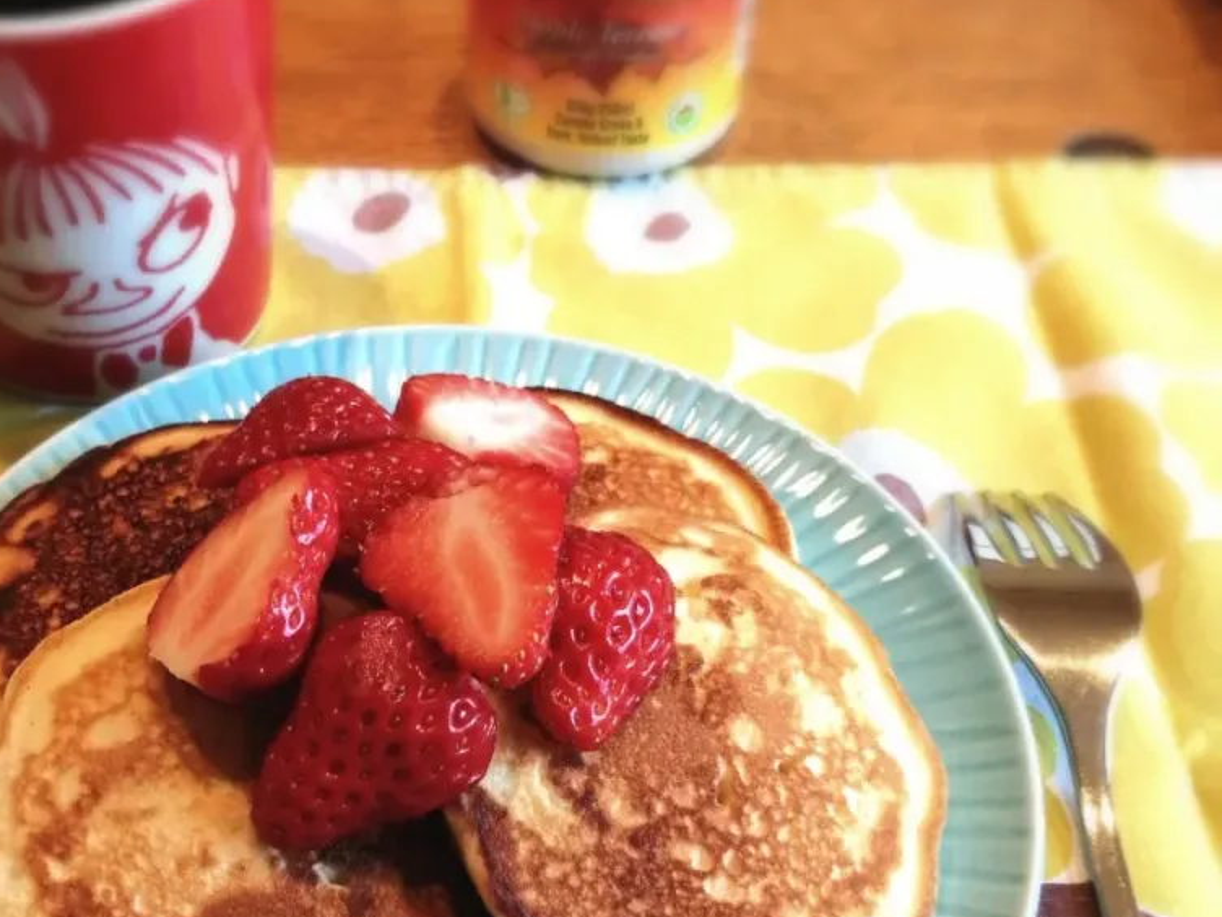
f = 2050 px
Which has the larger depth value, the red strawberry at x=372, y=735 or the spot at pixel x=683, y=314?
The spot at pixel x=683, y=314.
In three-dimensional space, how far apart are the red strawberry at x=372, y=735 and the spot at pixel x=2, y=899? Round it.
3 in.
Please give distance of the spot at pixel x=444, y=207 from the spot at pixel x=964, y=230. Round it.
5 in.
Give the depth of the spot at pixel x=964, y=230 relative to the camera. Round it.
21 in.
